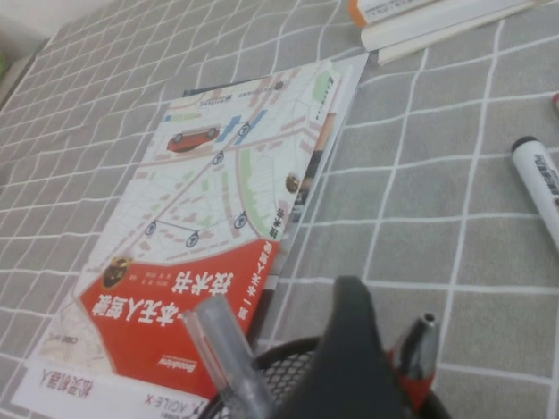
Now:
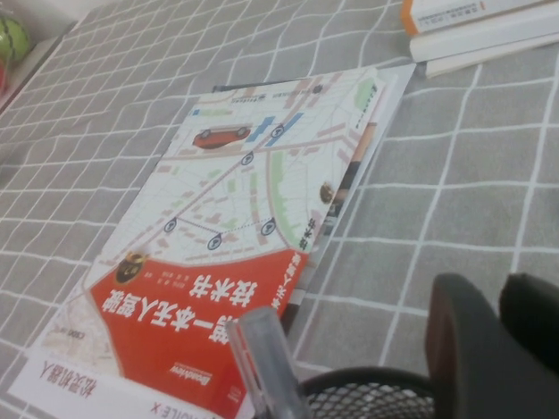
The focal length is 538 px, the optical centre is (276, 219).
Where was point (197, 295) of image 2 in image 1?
[179, 290]
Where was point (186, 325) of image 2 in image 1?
[170, 320]
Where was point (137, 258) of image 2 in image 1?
[121, 263]
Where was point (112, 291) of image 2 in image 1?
[101, 296]
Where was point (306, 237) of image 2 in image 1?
[276, 226]
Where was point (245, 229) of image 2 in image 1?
[219, 224]
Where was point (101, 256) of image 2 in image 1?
[88, 265]
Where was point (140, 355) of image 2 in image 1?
[130, 351]
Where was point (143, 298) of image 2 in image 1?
[129, 299]
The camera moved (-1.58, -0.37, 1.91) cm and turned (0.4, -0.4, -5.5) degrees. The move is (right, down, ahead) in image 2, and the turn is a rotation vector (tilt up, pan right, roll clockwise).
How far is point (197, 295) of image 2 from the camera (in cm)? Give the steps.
Match in image 1: (179, 290)
Lens distortion: small
With the camera's turn undone = (179, 290) rotated by (-0.4, 0.4, 5.5) degrees = (176, 284)
Parallax in x = 176 - 197 = -21 px
Pixels from centre = 176 - 276 = -100 px
Depth = (focal length · move right - pixels from centre · move ahead) / parallax = (538 · (-1.58) - (-100) · 1.91) / (-21) = (-850.04 - (-191)) / (-21) = -659.04 / (-21) = 31.4 cm
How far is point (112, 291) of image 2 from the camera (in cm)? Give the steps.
Match in image 1: (101, 296)
Lens distortion: small
With the camera's turn undone = (101, 296) rotated by (-0.4, 0.4, 5.5) degrees = (98, 283)
Parallax in x = 98 - 112 = -14 px
Pixels from centre = 98 - 276 = -178 px
Depth = (focal length · move right - pixels from centre · move ahead) / parallax = (538 · (-1.58) - (-178) · 1.91) / (-14) = (-850.04 - (-339.98)) / (-14) = -510.06 / (-14) = 36.4 cm
